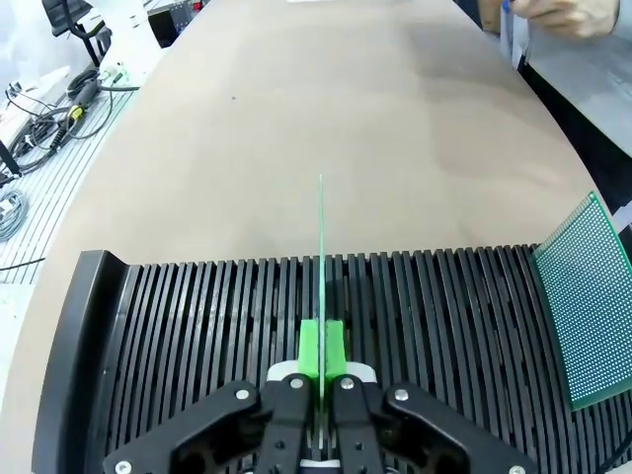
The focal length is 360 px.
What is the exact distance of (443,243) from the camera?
267 mm

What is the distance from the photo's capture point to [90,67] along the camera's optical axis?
2.739 meters

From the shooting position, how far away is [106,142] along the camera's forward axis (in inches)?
16.31

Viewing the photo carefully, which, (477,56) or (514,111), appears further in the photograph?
(477,56)

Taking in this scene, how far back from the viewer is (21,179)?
0.647 m

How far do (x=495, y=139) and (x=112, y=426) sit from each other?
43.1 centimetres

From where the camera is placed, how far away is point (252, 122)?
1.262ft

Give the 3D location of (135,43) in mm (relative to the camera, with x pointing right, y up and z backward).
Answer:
(-459, 518, -717)

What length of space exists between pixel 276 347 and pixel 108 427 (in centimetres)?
13.1

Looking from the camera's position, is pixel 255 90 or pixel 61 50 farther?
pixel 61 50

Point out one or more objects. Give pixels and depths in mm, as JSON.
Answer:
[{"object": "PCB", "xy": [590, 302], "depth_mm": 168}, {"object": "rack", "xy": [197, 325], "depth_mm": 226}]

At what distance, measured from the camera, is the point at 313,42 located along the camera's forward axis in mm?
500

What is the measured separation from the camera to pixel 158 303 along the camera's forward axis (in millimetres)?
239

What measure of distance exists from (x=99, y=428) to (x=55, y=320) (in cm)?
13.3

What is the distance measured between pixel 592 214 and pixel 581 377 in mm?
101

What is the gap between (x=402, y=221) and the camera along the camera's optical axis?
0.283 meters

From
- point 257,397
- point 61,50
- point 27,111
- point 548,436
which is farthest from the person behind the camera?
point 61,50

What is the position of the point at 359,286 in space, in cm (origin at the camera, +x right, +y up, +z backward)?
(3.0, -2.7, -23.5)
